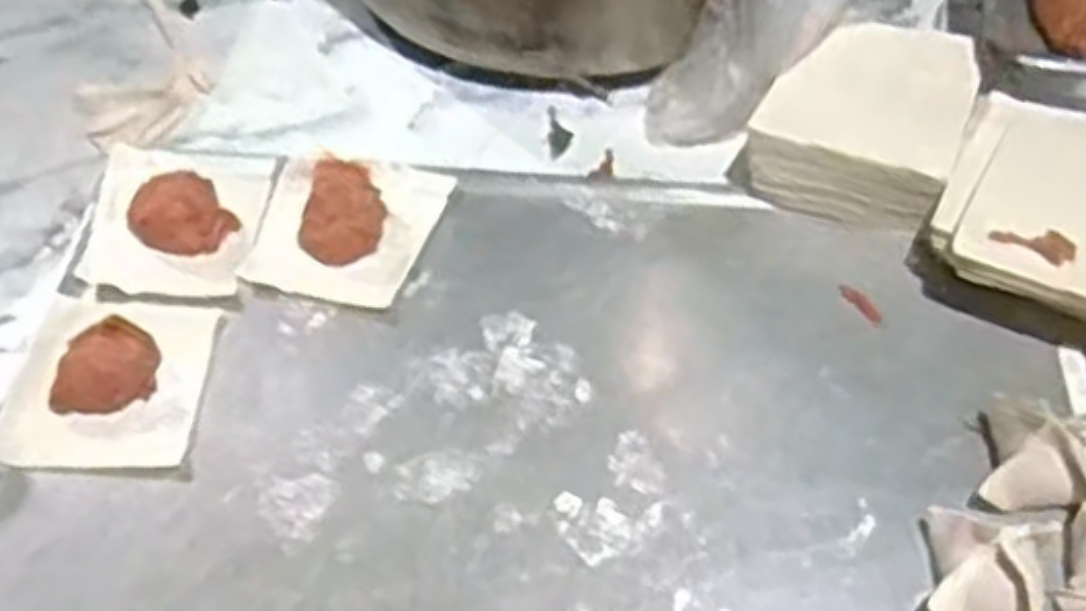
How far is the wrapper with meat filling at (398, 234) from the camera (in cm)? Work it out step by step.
Opposite edges: (239, 275), (456, 180)
Actual size: about 10.2 cm
Apparent size = sqrt((456 - 239)^2 + (275 - 180)^2) = 237 px
Focal length: about 1270 px
Distance from the camera = focal length * actual size / apparent size = 1270 * 10.2 / 237 = 54.7 cm
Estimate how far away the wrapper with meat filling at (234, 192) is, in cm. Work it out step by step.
Opposite edges: (90, 220), (261, 220)
Actual size: about 7.4 cm
Apparent size = 261 - 90 = 171 px
Distance from the camera = focal length * actual size / apparent size = 1270 * 7.4 / 171 = 55.0 cm
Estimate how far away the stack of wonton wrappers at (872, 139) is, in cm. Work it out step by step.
Opposite edges: (892, 25), (836, 221)
Actual size: about 8.9 cm
Apparent size = sqrt((892 - 836)^2 + (221 - 25)^2) = 204 px
Distance from the camera = focal length * actual size / apparent size = 1270 * 8.9 / 204 = 55.4 cm
